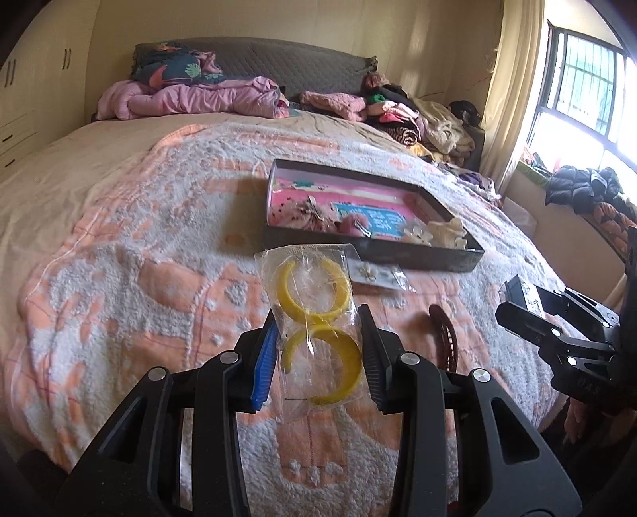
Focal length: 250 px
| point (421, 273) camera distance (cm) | 27.9 |
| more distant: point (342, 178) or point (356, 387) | point (342, 178) |
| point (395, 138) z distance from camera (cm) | 151.9 |
